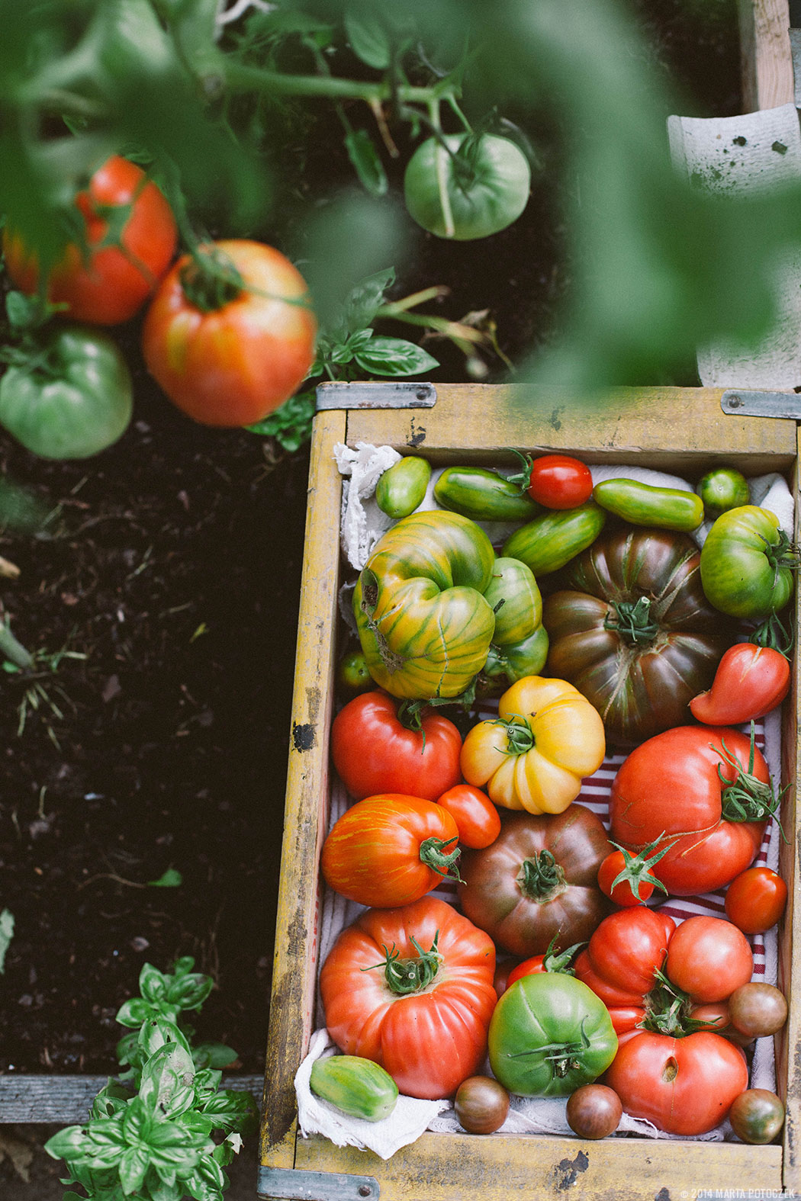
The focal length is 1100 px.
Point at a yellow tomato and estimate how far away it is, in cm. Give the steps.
Position in the image: (535, 746)
Opposite edges: (479, 787), (590, 704)
Size in pixels = √((590 - 479)² + (787 - 704)²) = 139 px
Actual size ≈ 7.9 cm
Depth = focal length · actual size / size in pixels = 1100 · 7.9 / 139 = 62.5 cm
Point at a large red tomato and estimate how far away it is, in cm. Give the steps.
Position in the image: (413, 994)
Opposite edges: (387, 910), (445, 1096)
Size in pixels = √((445 - 387)² + (1096 - 910)²) = 195 px
Actual size ≈ 10.6 cm
Depth = focal length · actual size / size in pixels = 1100 · 10.6 / 195 = 59.8 cm
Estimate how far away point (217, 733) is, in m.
0.80
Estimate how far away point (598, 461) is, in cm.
67.2
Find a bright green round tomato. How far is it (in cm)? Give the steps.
Position in the image: (550, 1035)
Opposite edges: (493, 1069), (604, 1006)
Size in pixels = √((604 - 493)² + (1069 - 1006)²) = 128 px
Actual size ≈ 6.6 cm
Depth = focal length · actual size / size in pixels = 1100 · 6.6 / 128 = 56.7 cm
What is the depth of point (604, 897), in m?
0.63
